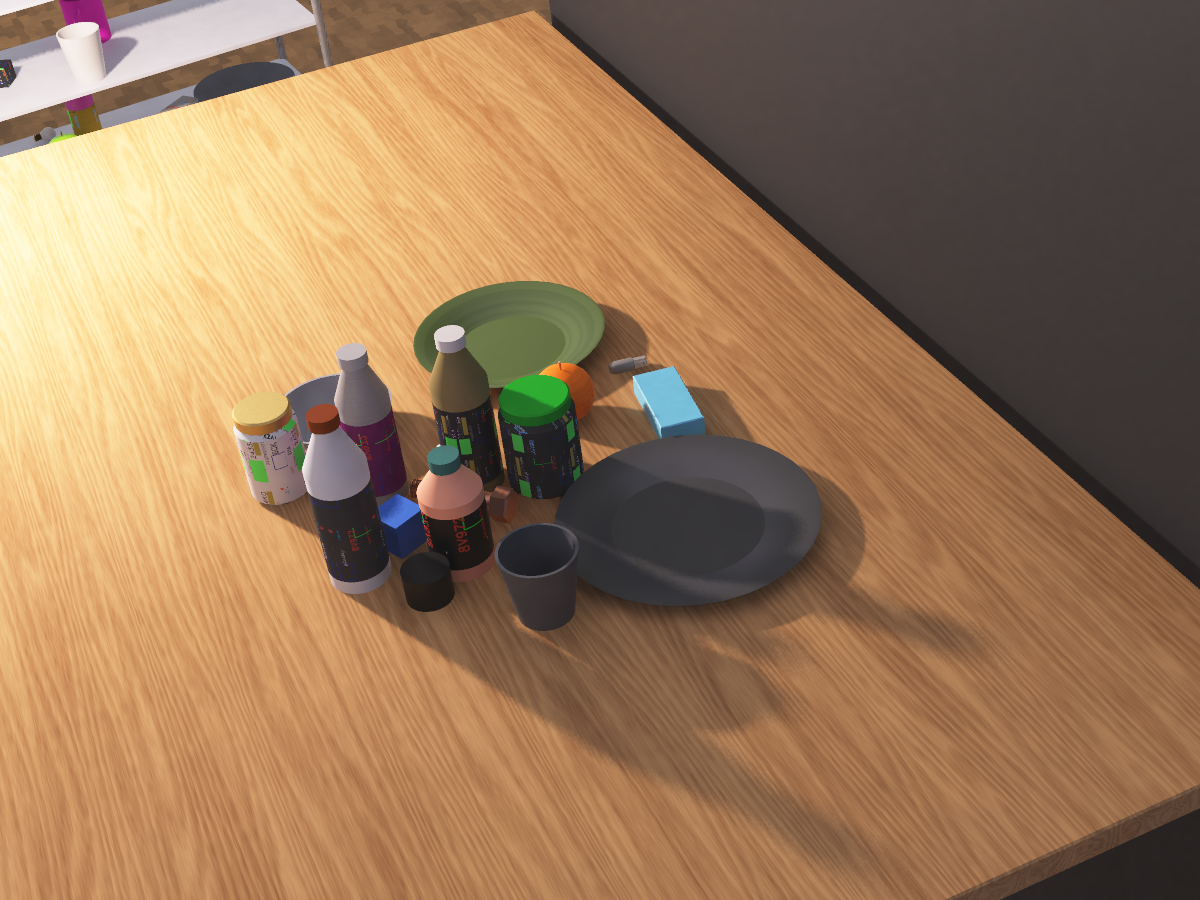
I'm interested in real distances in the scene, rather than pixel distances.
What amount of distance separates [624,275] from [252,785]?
0.850 metres

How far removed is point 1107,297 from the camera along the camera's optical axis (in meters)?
1.616

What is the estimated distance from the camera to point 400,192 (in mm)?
2339

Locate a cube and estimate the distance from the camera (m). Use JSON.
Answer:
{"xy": [402, 526], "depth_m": 1.710}

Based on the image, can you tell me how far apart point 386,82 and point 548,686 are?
1.333 metres

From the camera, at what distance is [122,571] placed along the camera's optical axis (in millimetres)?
1757

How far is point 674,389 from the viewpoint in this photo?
1.866 metres

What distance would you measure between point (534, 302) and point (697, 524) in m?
0.458

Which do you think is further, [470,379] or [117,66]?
[117,66]

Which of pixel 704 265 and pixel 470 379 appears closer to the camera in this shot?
pixel 470 379

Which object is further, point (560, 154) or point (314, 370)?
point (560, 154)

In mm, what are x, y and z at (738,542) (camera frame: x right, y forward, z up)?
(134, 1688, -89)

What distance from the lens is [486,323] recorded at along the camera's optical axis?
6.721 feet

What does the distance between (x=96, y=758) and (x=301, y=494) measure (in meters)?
0.375

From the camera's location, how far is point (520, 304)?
81.21 inches

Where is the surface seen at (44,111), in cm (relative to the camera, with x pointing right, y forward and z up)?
(-157.0, 494.2, 95.6)

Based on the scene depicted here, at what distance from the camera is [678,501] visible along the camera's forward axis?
1747 millimetres

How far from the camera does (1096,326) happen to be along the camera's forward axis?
64.91 inches

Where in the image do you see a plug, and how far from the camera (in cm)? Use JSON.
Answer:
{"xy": [627, 364], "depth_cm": 193.8}
